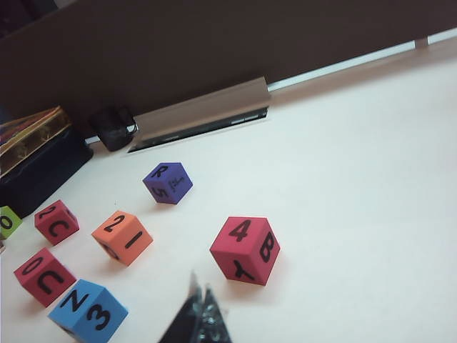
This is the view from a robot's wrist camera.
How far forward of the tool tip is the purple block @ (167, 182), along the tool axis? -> 14.5 inches
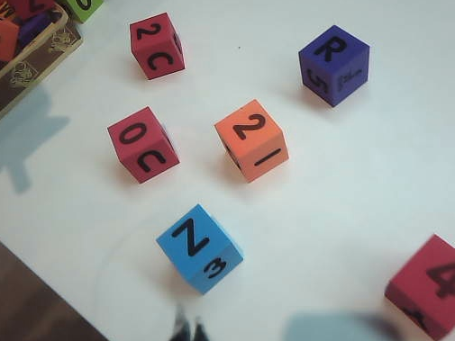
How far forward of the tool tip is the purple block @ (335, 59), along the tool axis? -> 13.8 inches
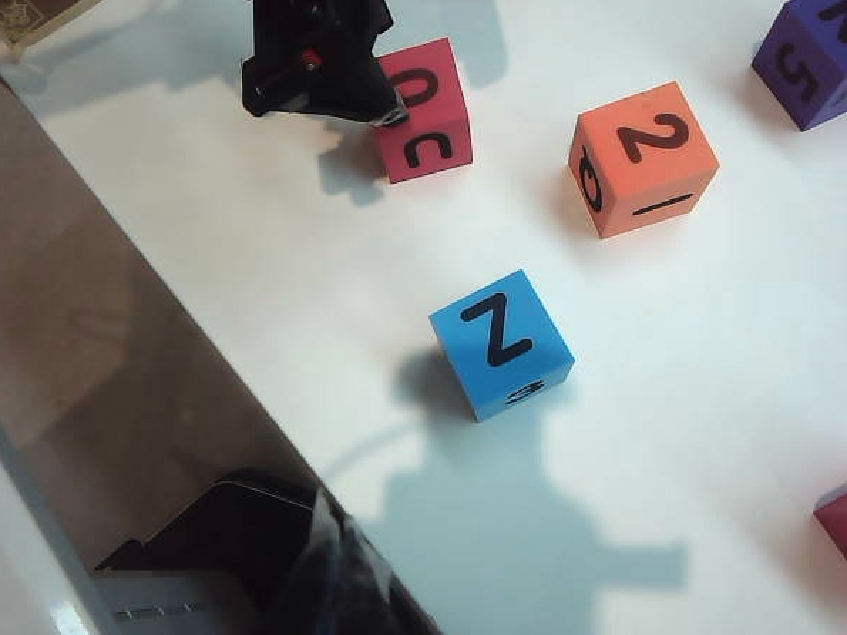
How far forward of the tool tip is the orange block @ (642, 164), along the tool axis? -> 9.3 inches
